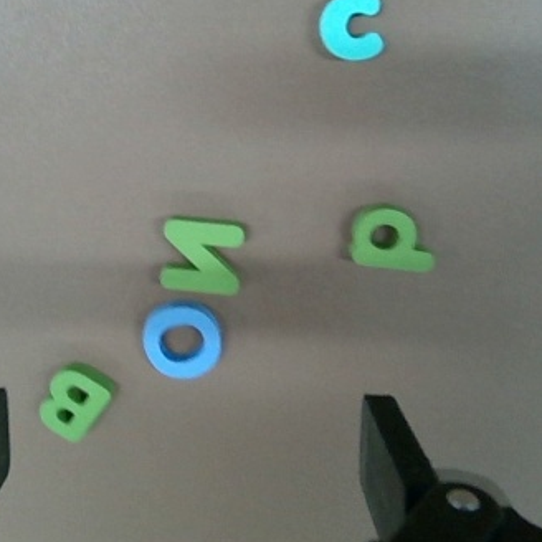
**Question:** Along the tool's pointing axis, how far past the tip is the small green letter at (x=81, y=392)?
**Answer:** 113 millimetres.

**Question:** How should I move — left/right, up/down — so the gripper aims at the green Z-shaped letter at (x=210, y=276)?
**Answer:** Right: 4 millimetres; up: 17 millimetres.

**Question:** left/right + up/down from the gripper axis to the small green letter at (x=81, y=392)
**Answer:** Left: 53 millimetres; down: 39 millimetres.

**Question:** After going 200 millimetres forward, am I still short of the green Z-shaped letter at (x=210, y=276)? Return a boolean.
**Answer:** False

